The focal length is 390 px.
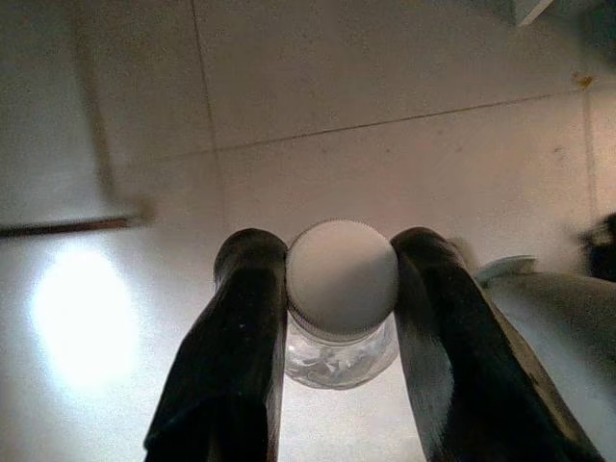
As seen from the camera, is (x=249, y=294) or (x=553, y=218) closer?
(x=249, y=294)

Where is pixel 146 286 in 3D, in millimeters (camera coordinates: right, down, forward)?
(-299, 99, 697)

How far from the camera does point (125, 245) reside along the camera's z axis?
0.697 meters

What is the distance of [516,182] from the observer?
2.057ft

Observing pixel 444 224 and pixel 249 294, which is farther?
pixel 444 224

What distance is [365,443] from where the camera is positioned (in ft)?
2.217

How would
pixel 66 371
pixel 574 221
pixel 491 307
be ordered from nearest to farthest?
pixel 491 307 → pixel 574 221 → pixel 66 371

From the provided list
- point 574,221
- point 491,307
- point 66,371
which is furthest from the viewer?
point 66,371

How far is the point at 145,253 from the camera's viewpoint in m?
0.693

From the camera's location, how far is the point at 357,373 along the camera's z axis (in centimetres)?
11.4

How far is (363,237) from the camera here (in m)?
0.091

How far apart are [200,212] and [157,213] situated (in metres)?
0.080

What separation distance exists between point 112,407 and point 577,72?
1.000m

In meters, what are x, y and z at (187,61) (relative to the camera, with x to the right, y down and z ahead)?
(-0.218, -0.294, 0.667)

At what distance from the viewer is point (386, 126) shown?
0.637 meters

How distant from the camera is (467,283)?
71 millimetres

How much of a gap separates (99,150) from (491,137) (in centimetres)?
68.0

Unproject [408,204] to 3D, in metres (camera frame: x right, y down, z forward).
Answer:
(0.157, -0.044, 0.643)

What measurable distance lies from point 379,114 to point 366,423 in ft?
1.728

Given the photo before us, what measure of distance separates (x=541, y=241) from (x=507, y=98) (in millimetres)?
236

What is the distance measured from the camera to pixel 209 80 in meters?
0.664

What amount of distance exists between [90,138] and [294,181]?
0.386 metres

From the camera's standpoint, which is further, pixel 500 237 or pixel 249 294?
pixel 500 237
